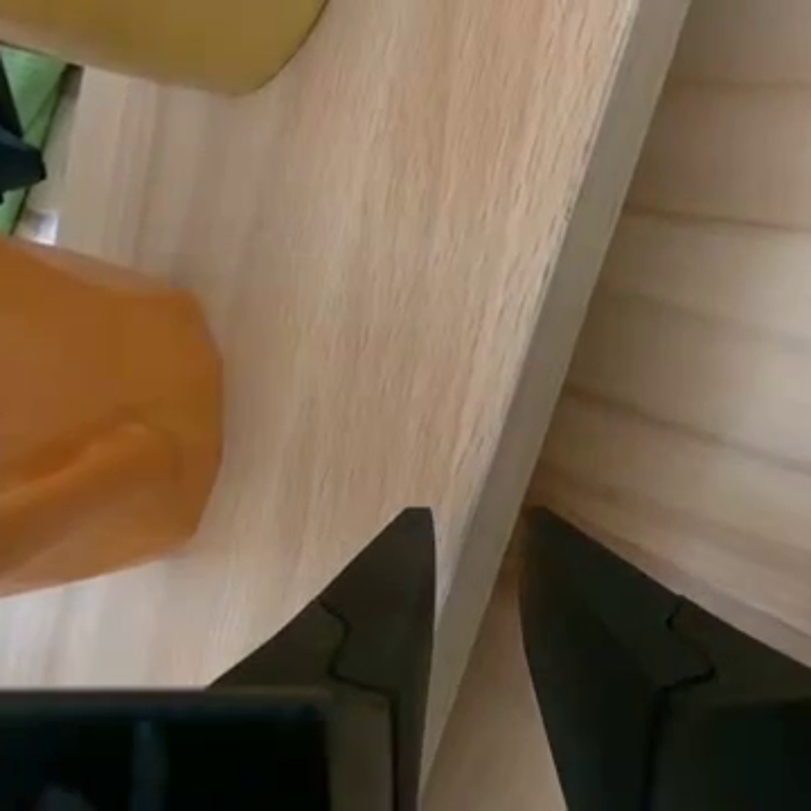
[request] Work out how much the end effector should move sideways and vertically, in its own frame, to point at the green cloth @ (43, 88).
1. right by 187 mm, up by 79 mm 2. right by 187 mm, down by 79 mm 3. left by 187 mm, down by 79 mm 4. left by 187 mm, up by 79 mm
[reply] 4. left by 187 mm, up by 79 mm
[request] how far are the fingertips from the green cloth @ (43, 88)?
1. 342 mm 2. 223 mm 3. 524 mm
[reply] 1. 342 mm
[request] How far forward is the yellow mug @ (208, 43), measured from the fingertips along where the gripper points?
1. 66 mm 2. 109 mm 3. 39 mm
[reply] 1. 66 mm
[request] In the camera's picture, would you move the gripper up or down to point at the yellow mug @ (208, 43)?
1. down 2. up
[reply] 2. up
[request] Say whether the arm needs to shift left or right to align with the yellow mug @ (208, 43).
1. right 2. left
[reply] 2. left
